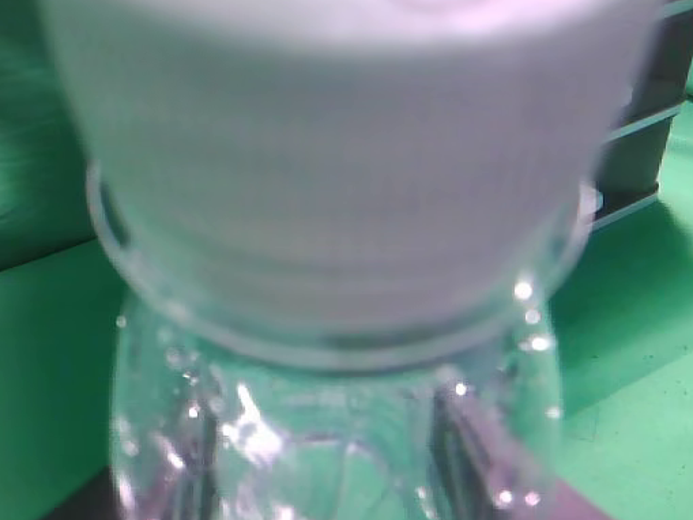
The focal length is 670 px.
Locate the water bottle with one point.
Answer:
(343, 146)

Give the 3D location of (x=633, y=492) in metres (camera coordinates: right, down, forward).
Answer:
(0.173, 0.140, 0.420)

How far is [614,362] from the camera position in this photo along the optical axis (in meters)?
0.50

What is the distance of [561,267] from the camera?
22.74 inches

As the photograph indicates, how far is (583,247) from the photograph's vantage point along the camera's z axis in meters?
0.60

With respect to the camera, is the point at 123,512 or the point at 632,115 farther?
the point at 632,115

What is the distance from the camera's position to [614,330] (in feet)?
1.72

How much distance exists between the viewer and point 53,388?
51.1 centimetres

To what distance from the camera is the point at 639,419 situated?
459 millimetres

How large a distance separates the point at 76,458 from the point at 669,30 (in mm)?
538

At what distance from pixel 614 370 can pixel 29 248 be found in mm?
509

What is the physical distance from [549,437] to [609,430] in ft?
0.13

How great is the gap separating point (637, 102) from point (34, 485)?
53.4 cm

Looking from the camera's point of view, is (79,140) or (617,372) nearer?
(617,372)

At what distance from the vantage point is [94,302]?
0.58 meters

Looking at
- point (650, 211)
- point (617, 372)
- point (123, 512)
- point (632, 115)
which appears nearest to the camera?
point (123, 512)

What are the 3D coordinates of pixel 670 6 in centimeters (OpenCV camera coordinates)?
(24.1, -19.0, 51.1)

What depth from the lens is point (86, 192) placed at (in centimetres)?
61.7
